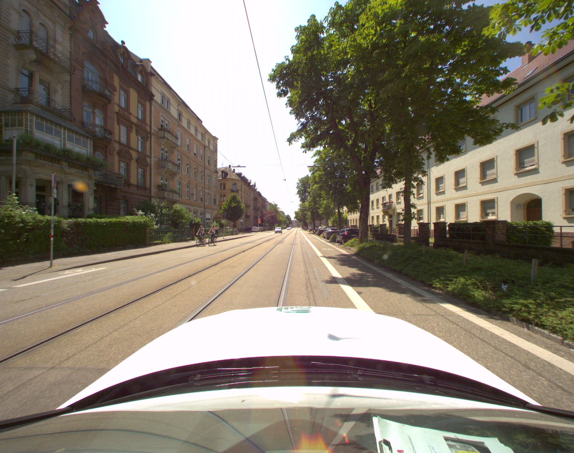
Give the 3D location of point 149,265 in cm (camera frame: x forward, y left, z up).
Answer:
(846, 558, -157)

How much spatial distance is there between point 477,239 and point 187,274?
13339 mm

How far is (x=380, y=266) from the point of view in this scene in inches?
333

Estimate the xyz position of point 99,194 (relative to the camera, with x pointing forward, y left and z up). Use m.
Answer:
(18.95, 16.94, 2.70)

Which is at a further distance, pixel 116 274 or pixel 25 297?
pixel 116 274

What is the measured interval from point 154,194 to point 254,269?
24586mm

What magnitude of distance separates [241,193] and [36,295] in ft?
208

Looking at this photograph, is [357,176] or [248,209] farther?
[248,209]

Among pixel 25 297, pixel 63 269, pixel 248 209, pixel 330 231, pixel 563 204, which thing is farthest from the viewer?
pixel 248 209

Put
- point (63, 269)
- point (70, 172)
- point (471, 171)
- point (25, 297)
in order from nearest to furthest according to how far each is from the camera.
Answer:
1. point (25, 297)
2. point (63, 269)
3. point (70, 172)
4. point (471, 171)

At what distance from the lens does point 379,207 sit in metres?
38.2

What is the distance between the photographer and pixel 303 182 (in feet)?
174

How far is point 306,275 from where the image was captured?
6.69m

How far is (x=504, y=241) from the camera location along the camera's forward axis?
30.3 feet

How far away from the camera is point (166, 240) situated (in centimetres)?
1872

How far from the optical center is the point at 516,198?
1437cm

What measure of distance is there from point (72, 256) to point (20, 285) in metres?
6.18

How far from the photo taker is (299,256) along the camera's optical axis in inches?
435

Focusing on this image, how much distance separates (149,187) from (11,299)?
24.3m

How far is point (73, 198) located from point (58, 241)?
8.99 meters

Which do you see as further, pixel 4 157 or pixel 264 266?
pixel 4 157

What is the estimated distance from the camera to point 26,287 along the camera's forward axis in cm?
541

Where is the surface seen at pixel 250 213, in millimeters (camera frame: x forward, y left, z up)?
(79190, 14973, 4311)
